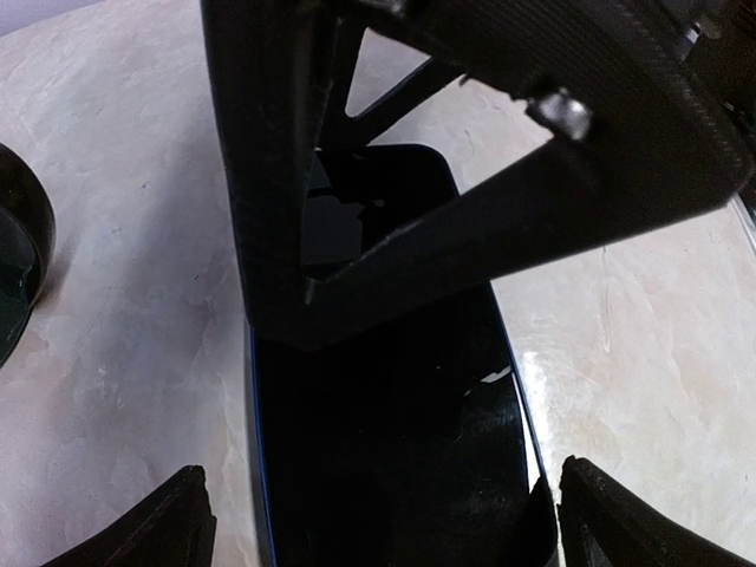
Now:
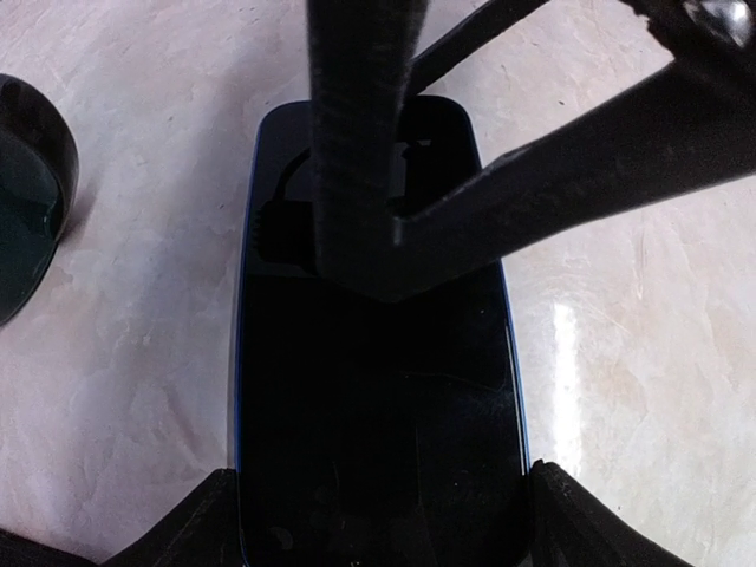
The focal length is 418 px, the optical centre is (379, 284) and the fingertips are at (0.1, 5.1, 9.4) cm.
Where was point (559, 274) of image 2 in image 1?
[528, 335]
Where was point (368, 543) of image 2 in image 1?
out of view
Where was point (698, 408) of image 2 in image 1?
[672, 449]
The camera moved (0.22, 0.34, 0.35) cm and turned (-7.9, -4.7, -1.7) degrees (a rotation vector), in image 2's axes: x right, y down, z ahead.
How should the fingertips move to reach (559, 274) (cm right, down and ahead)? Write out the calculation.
Same point in image 1: (528, 335)
Lens distortion: small
Corrected for the turn = (528, 335) rotated by (7.9, 4.7, 1.7) degrees = (566, 283)
Shift in y = 283 − 274 = 9 px, too small to triangulate
Depth by eye ≈ 11.7 cm
Right of the camera ≈ 5.4 cm
Down from the camera ≈ -0.3 cm
From the fingertips = (right, down, depth) − fingertips = (5.4, -0.3, 11.7) − (0.1, 5.1, 9.4) = (5.3, -5.4, 2.3) cm
Between the fingers? no
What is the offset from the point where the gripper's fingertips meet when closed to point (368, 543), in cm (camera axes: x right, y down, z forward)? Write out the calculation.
Same point in image 1: out of view, so can't triangulate
Depth by eye ≈ 8.5 cm
Right of the camera ≈ -0.3 cm
Down from the camera ≈ 6.1 cm
From the fingertips = (right, down, depth) − fingertips = (-0.3, 6.1, 8.5) − (0.1, 5.1, 9.4) = (-0.4, 1.0, -0.9) cm
Between the fingers? yes
